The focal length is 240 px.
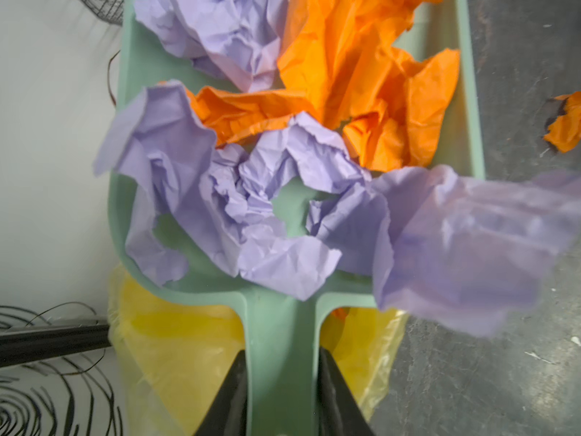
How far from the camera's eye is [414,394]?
33.9 centimetres

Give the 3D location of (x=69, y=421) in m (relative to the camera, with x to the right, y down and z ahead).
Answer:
(-0.308, 0.264, 0.327)

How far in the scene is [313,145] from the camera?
0.329 ft

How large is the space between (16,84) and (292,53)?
363mm

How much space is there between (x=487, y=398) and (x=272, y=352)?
0.386 m

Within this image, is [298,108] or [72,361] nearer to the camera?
[298,108]

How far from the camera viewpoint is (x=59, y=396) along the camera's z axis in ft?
1.131

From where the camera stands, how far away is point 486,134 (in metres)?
0.389

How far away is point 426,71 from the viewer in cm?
9.6

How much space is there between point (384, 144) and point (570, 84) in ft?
1.573

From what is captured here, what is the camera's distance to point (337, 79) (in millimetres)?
109

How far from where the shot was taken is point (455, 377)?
32.9cm

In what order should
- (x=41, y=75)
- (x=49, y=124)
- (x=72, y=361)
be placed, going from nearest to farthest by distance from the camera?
(x=41, y=75), (x=49, y=124), (x=72, y=361)

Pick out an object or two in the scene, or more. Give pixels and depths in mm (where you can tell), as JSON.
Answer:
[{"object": "mint-green dustpan", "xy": [280, 313]}, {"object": "paper scraps", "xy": [232, 189], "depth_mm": 92}]

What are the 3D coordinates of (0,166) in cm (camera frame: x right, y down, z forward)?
(-35.2, -5.8, 28.8)

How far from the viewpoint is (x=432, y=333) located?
0.350m

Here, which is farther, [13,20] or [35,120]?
[35,120]
